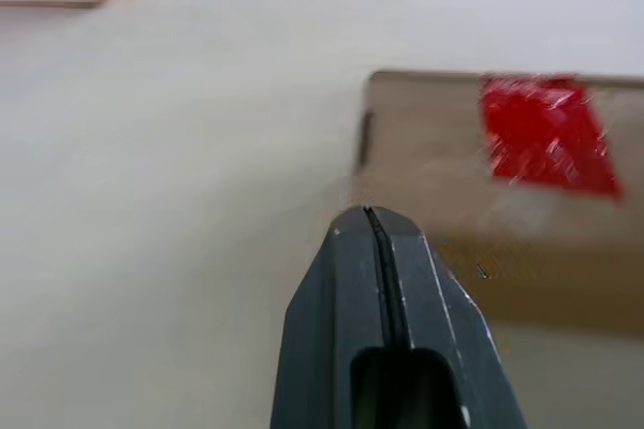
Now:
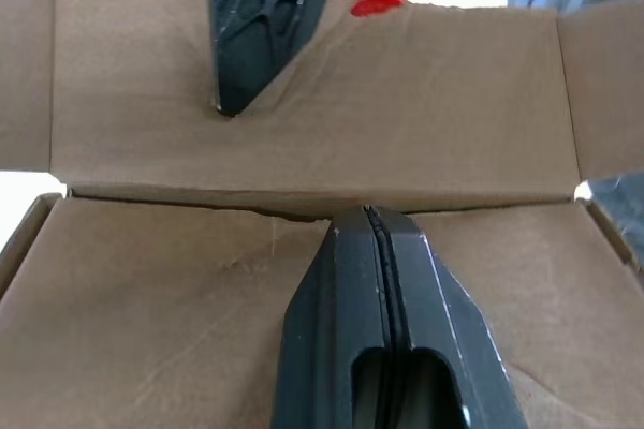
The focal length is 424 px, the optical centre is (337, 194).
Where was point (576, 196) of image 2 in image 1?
out of view
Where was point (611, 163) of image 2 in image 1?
out of view
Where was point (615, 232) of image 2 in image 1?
out of view
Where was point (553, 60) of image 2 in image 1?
out of view
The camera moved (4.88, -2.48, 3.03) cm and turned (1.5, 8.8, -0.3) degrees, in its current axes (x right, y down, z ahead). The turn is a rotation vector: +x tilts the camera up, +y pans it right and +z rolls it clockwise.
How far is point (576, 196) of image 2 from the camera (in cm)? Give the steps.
Same point in image 1: out of view, so can't triangulate
Depth by eye ≈ 12.3 cm
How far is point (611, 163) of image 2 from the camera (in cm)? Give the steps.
Same point in image 1: out of view, so can't triangulate
Depth by eye ≈ 12.0 cm
